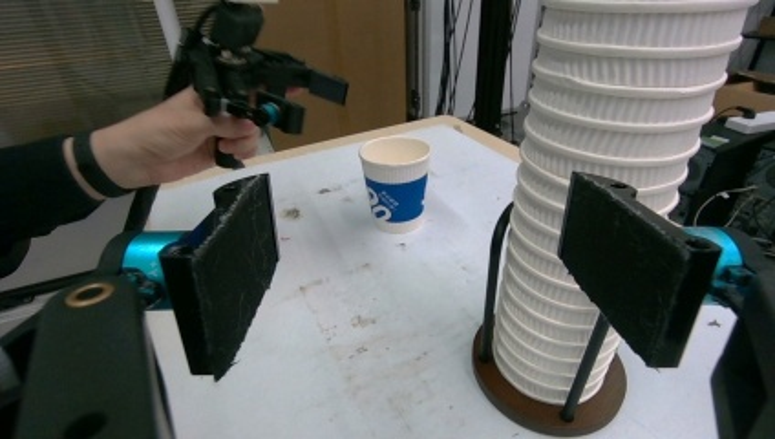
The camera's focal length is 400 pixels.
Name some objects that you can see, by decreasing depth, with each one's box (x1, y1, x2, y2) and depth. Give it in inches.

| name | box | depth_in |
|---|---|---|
| blue and white paper cup | [360, 137, 431, 234] | 15.8 |
| black wristband | [73, 132, 132, 198] | 13.1 |
| white ribbed cup stack | [494, 0, 755, 404] | 6.1 |

